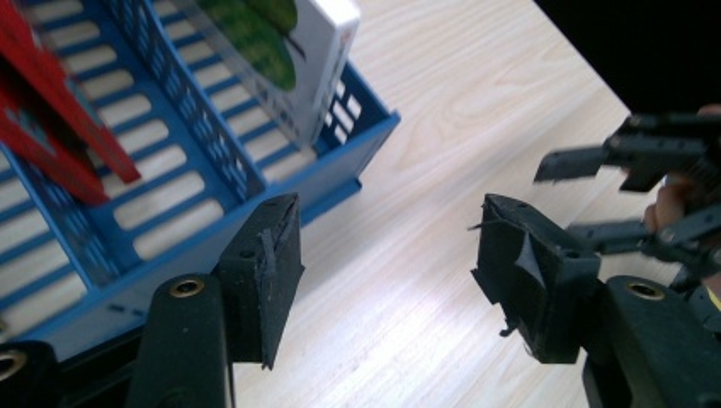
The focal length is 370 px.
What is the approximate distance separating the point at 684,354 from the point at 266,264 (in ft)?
0.230

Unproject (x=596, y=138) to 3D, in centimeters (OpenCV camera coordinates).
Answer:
(25.1, -6.8, 38.7)

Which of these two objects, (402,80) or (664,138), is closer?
(664,138)

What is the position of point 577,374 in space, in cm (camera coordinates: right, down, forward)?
(17.4, 13.7, 29.1)

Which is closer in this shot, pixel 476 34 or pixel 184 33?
pixel 184 33

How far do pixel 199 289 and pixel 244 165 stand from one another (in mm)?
133

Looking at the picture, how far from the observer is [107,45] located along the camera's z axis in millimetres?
270

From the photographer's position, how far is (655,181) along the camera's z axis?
0.786ft

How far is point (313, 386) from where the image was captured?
0.769ft

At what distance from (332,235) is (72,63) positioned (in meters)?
0.221

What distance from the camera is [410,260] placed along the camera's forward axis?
11.15 inches

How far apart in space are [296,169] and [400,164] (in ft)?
0.288

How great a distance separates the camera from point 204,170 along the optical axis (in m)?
0.258

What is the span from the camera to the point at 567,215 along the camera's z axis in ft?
1.125

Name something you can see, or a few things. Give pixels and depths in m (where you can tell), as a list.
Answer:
- organizer (169, 211): 0.243 m
- white book (289, 51): 0.207 m
- red book (51, 119)

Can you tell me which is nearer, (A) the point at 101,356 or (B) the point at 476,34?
(A) the point at 101,356

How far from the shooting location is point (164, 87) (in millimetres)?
255

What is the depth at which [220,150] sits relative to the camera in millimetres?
216
